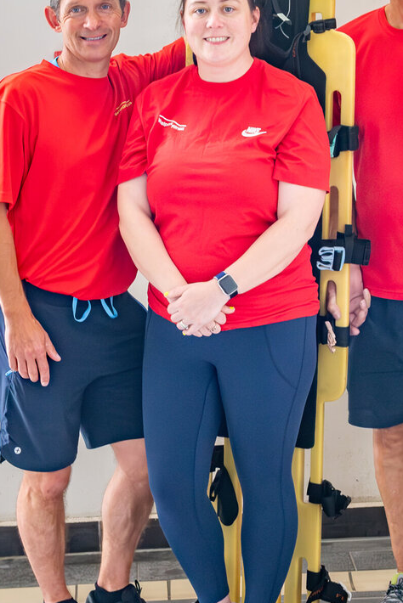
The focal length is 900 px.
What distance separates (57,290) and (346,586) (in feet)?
4.21

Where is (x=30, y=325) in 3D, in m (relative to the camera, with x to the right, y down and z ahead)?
(-0.40, 0.06, 2.10)

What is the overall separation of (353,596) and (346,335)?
89 cm

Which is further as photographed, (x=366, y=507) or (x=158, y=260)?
(x=366, y=507)

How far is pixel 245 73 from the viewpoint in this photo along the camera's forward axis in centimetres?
203

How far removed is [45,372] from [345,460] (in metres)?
1.25

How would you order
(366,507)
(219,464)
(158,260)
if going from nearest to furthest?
(158,260), (219,464), (366,507)

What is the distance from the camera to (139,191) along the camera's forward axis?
6.70 ft

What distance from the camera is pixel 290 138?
196 centimetres

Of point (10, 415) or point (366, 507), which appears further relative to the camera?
point (366, 507)

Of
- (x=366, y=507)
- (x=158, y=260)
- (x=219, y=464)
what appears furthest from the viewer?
(x=366, y=507)

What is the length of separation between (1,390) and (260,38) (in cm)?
106

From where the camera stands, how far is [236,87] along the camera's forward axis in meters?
2.01

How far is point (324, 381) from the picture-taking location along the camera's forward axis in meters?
2.23

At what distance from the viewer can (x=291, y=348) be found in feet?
6.57

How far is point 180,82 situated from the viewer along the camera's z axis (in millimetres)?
2069

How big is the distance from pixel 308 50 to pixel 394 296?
2.10ft

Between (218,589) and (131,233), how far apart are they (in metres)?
0.89

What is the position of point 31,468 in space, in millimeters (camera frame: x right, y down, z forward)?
(-413, 404, 2214)

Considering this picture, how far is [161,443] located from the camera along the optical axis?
2069mm

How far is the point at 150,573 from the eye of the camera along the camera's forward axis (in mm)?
2823

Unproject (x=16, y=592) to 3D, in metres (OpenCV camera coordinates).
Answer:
(-0.55, 0.87, 2.74)
